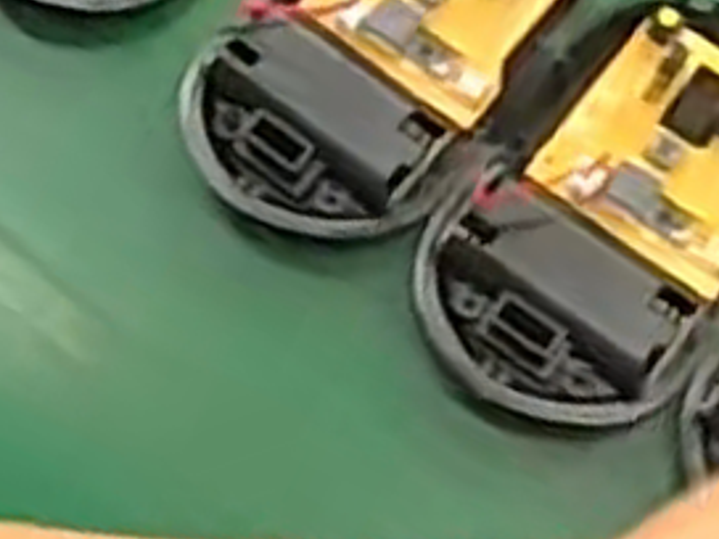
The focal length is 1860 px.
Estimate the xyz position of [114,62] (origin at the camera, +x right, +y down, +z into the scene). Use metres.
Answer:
(-0.052, -0.044, 0.396)

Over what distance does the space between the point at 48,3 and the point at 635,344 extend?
144mm

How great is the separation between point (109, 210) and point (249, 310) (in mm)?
36

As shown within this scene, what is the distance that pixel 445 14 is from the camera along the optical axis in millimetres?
387

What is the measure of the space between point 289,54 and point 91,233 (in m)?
0.056

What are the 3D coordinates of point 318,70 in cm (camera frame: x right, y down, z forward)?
(-0.8, -4.0, 37.6)

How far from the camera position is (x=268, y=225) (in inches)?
14.72

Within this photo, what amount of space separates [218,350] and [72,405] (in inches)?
1.24

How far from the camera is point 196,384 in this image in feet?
1.248

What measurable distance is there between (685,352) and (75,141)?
133 millimetres

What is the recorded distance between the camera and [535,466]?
377mm

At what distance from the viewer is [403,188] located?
372mm

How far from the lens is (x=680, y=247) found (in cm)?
36.9

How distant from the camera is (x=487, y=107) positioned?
0.380 m

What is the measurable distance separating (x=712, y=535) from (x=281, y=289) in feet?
0.375

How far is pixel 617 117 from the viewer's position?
1.239 ft

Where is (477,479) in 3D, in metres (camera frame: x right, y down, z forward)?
(0.024, 0.043, 0.379)

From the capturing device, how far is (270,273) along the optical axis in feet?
1.250
